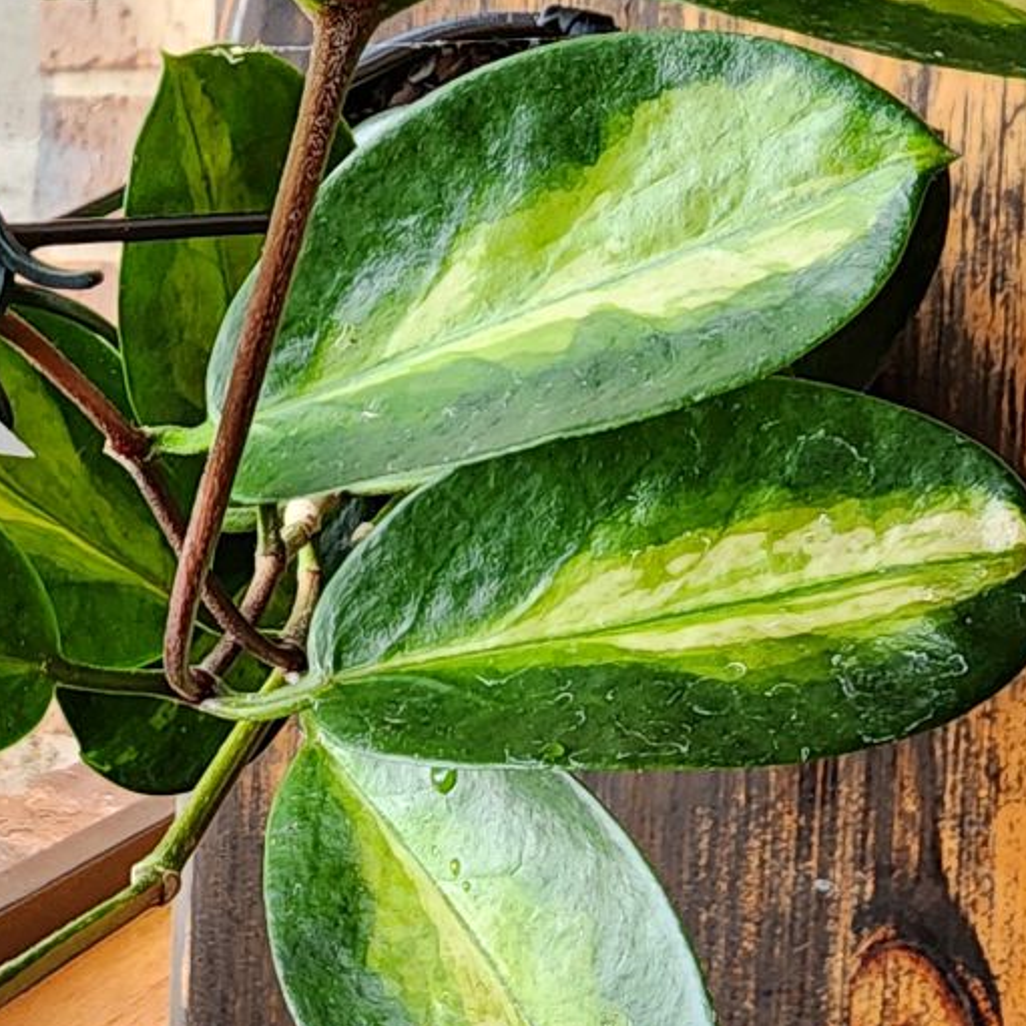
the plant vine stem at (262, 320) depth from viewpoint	31.2 cm
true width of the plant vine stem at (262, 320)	0.4 cm
